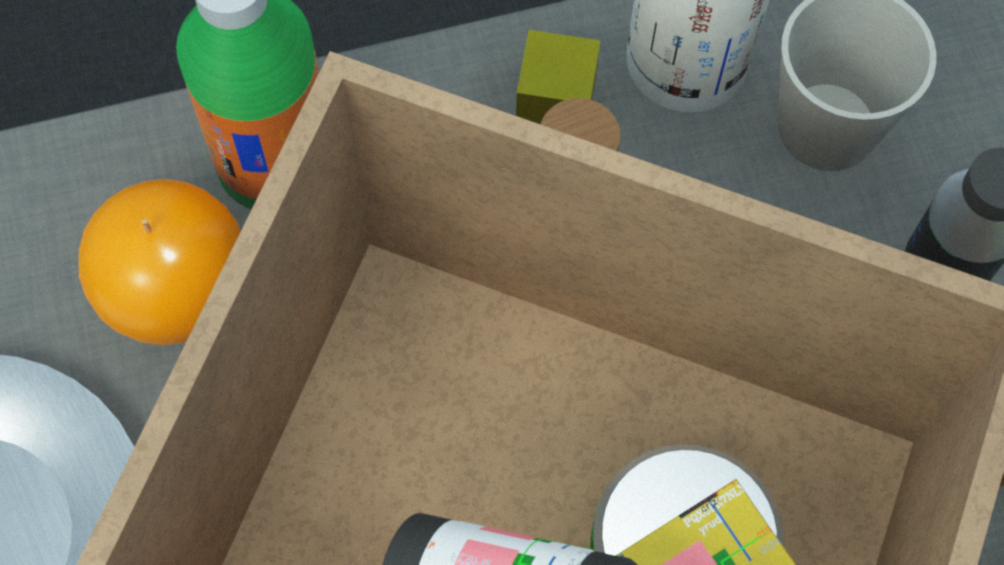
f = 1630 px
Where along the depth axis is the cube at 555,72, counting from the camera? No need to be exact.
Answer:
roughly 0.81 m
Would you say the spot at pixel 394,5 is behind the cup at 850,77, depth-wise, from the camera's view? (yes/no)
Answer:
yes
At what distance from the camera does the spot at pixel 388,376 appear? No need to be exact.
Answer:
roughly 0.78 m
